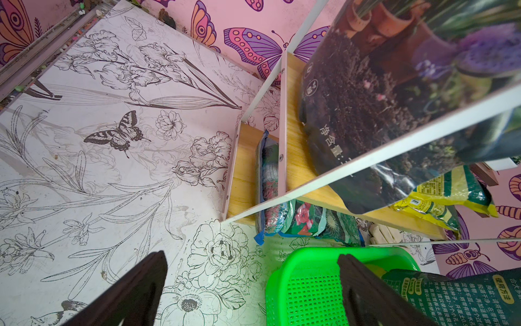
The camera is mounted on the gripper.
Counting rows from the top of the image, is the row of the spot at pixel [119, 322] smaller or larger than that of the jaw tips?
Larger.
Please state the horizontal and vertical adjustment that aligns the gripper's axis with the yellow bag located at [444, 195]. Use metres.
Right 0.213 m / down 0.036 m.
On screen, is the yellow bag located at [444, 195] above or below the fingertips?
Above.
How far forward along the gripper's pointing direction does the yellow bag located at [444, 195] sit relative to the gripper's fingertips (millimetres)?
Roughly 101 mm.
